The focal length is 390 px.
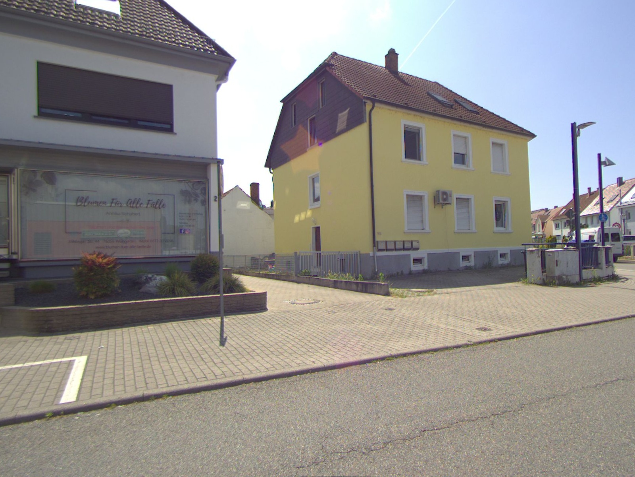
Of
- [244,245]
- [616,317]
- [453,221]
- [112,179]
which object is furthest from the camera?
[244,245]

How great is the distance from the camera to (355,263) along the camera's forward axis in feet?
55.4

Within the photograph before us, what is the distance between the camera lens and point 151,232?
11.8m

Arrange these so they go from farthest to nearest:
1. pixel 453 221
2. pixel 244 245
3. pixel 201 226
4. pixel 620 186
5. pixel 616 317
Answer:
1. pixel 620 186
2. pixel 244 245
3. pixel 453 221
4. pixel 201 226
5. pixel 616 317

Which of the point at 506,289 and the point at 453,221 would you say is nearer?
the point at 506,289

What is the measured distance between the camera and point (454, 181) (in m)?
18.9

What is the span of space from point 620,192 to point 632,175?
12.6 ft

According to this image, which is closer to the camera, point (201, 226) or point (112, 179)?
point (112, 179)

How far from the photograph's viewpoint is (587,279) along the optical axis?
44.2ft

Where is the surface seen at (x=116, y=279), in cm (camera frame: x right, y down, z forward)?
(-444, 88, 893)

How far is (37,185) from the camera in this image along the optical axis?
418 inches

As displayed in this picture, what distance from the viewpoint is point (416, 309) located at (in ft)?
26.2

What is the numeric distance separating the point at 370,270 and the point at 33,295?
11.2 meters

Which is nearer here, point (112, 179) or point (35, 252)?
point (35, 252)

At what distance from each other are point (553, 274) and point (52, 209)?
1508 centimetres

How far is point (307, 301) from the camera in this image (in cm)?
913

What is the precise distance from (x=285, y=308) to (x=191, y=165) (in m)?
6.25

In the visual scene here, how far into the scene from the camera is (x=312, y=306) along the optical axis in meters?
8.51

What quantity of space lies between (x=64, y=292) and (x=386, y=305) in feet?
21.2

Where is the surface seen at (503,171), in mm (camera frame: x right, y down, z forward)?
(10188, -3480, 20826)

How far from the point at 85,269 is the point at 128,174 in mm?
4728

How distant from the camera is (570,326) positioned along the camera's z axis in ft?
21.8

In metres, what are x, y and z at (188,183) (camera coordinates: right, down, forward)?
(-3.98, -1.65, 12.36)
